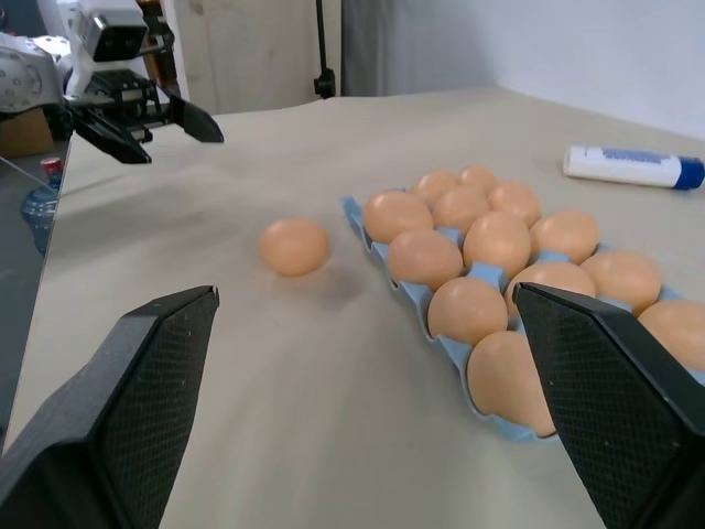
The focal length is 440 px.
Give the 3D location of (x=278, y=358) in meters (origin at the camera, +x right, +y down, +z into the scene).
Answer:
(-0.037, 0.055, 0.248)

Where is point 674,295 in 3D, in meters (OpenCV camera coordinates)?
(0.189, 0.019, 0.246)

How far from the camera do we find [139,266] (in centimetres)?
33.0

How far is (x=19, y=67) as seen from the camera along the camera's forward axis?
355 mm

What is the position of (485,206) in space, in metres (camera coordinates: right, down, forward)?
(0.102, -0.040, 0.315)

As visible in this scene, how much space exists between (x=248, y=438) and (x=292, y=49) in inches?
43.55

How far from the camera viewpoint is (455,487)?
7.23 inches

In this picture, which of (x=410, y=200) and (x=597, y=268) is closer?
(x=597, y=268)

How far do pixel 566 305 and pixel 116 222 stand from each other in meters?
0.401

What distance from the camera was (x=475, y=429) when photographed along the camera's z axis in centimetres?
21.1

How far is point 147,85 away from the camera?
38.0 centimetres

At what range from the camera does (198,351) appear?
0.091m

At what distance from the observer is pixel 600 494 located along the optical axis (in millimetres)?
70

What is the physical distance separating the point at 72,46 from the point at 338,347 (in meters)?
0.322

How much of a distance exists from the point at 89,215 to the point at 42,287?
11.9 centimetres

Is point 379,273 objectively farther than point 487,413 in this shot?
Yes

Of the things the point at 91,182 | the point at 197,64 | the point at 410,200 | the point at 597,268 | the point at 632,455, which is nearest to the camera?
the point at 632,455

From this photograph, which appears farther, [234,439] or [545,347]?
[234,439]

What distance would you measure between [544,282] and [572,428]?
0.183 metres

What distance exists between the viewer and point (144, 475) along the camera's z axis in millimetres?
65

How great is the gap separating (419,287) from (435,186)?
0.125 metres

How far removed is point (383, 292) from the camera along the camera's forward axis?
1.006 ft

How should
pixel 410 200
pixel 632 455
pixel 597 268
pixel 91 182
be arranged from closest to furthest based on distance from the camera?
pixel 632 455
pixel 597 268
pixel 410 200
pixel 91 182
